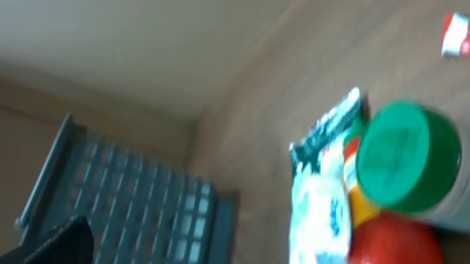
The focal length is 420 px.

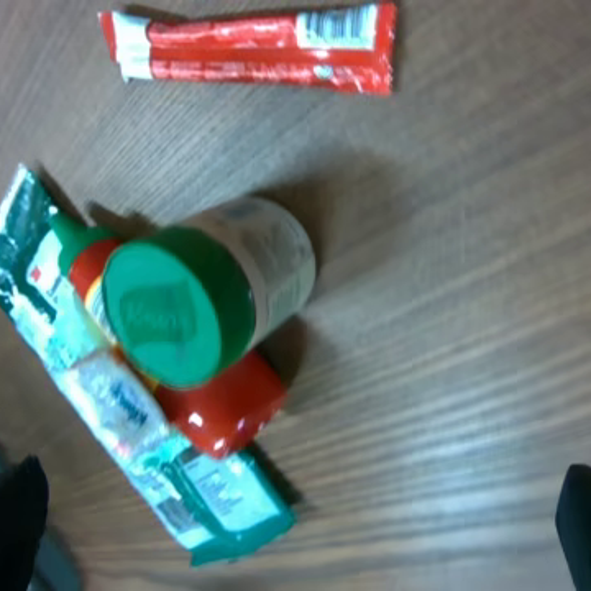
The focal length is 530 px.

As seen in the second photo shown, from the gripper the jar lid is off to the left.
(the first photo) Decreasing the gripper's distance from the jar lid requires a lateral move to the right.
